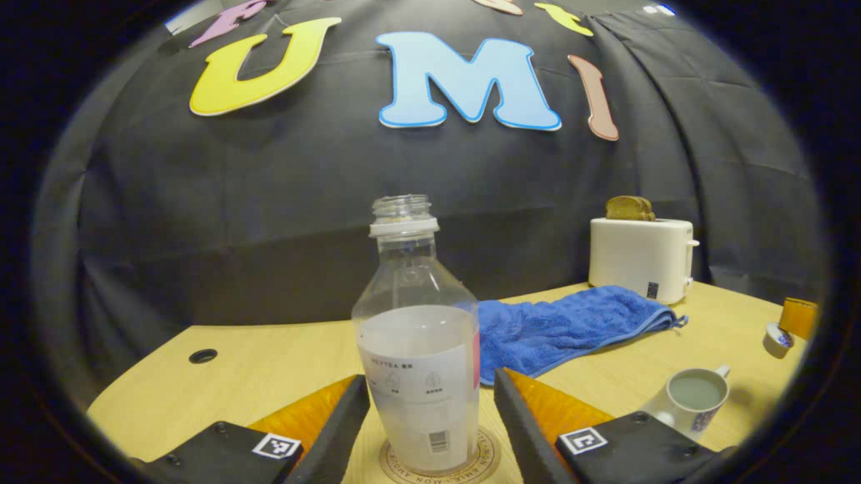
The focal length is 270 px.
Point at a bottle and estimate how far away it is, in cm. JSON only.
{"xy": [417, 307], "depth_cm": 11.1}
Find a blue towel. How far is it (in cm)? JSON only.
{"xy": [537, 335], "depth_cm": 33.3}
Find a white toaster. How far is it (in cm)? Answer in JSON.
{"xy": [640, 249], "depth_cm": 40.2}
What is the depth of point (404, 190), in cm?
46.8
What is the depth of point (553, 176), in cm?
52.2
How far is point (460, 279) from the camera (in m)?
0.516
